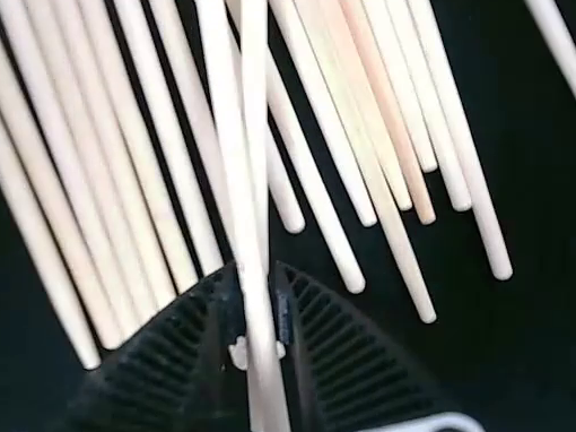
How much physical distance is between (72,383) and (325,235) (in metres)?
0.08

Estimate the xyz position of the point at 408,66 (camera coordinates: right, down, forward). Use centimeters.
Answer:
(3.3, -4.1, 14.1)

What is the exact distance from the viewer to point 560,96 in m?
0.15

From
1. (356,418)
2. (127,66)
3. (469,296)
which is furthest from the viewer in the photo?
(469,296)

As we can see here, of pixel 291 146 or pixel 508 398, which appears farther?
pixel 508 398

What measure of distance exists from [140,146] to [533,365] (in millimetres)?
146

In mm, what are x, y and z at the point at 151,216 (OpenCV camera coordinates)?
(-36, 0, 137)

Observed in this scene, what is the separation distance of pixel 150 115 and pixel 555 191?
124 mm

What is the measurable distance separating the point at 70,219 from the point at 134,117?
0.103 feet

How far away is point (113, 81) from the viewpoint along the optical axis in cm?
12.7

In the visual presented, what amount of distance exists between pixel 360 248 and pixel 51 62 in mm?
95

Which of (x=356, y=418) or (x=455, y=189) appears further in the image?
(x=455, y=189)

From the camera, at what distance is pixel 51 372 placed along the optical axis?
141 millimetres

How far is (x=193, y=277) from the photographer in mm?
143

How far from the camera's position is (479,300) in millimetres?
164

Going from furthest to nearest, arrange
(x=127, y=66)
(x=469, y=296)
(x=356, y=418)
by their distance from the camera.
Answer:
(x=469, y=296) > (x=127, y=66) > (x=356, y=418)

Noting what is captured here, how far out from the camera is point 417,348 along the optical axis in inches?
6.42

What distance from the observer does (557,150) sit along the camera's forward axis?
0.519 ft

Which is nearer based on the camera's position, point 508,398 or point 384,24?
point 384,24

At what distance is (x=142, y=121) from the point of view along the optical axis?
13.1 centimetres

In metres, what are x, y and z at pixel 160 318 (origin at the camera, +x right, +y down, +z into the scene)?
(-0.027, 0.022, 0.109)

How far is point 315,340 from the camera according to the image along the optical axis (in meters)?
0.11

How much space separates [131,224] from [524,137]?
0.12 metres
